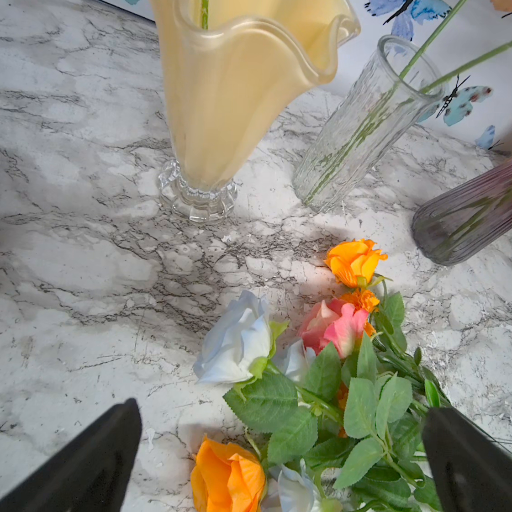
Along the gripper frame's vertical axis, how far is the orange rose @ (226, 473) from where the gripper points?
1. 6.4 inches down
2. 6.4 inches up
1
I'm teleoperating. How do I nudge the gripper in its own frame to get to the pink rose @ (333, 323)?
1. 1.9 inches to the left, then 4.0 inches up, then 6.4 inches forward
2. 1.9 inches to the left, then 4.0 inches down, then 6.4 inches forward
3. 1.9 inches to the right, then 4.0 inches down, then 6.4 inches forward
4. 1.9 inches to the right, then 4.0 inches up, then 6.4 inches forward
3
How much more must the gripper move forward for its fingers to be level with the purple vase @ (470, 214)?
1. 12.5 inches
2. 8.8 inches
1
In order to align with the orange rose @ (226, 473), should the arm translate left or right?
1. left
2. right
1
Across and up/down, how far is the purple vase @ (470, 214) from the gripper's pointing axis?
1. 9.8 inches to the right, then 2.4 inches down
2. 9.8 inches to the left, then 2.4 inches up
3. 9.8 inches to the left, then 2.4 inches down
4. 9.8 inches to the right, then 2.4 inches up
1
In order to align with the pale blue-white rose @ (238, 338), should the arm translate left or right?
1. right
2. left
2
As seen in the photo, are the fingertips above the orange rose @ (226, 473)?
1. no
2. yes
2
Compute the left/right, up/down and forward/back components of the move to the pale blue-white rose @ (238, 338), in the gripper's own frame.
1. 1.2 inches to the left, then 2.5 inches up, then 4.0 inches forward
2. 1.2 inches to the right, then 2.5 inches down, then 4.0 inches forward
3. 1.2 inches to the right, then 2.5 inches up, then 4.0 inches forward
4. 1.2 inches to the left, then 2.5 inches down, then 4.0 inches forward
4
